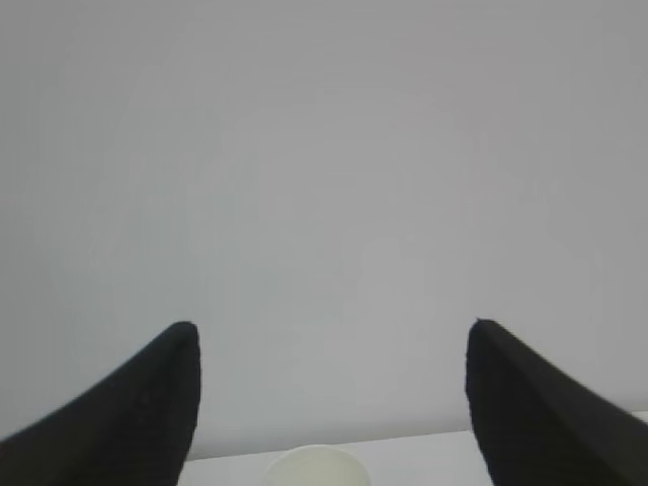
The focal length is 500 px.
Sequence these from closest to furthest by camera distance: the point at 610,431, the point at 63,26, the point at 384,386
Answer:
the point at 610,431
the point at 63,26
the point at 384,386

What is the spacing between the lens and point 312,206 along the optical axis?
464 mm

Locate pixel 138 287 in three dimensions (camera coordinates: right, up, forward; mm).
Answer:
(-177, -57, 475)

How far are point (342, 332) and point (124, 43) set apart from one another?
1.104 ft

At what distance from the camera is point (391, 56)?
1.419 ft

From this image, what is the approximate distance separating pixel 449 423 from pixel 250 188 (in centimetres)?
36.0

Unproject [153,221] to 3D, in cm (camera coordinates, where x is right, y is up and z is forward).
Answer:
(-15.5, 0.5, 45.3)

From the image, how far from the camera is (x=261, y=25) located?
416 millimetres

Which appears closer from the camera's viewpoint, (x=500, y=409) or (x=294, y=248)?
(x=500, y=409)

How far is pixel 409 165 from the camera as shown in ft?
1.51

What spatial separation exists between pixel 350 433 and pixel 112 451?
0.54m

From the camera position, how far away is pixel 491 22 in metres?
0.43

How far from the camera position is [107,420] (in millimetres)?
74

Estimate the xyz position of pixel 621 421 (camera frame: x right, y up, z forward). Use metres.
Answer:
(0.044, -0.029, 0.074)

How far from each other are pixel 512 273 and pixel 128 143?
0.39 meters

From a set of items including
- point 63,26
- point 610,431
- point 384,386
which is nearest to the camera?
point 610,431

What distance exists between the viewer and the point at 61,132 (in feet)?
1.38

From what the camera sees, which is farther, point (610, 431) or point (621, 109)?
point (621, 109)

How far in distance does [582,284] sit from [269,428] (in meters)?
0.37

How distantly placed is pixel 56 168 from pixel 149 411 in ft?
1.33

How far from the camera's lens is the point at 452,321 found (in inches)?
20.79

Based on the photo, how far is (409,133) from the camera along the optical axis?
45.2cm
